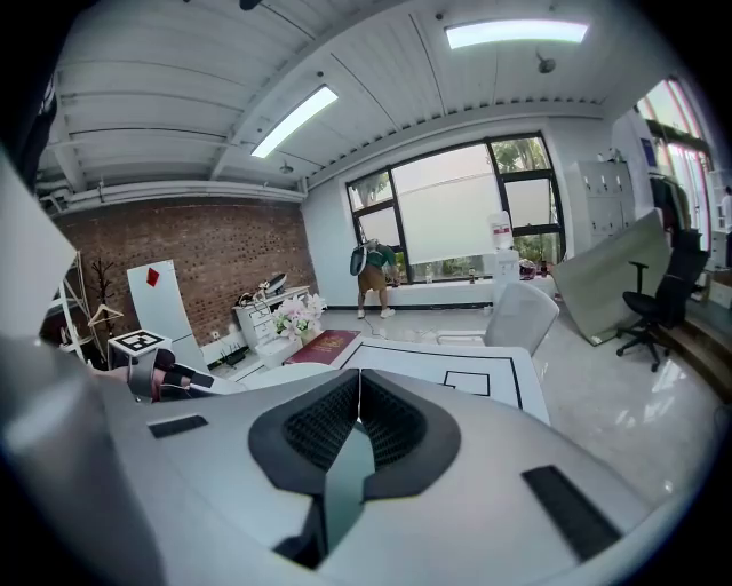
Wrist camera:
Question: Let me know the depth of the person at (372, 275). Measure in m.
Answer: It's about 2.735 m away.

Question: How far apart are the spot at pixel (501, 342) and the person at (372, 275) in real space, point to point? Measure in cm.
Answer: About 220.7 cm.

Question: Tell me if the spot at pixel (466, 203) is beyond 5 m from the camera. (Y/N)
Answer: N

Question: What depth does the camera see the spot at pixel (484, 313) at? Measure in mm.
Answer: 2180 mm from the camera.

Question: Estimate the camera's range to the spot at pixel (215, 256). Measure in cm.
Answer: That's 216.3 cm.

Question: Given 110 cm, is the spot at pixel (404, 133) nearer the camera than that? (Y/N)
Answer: N

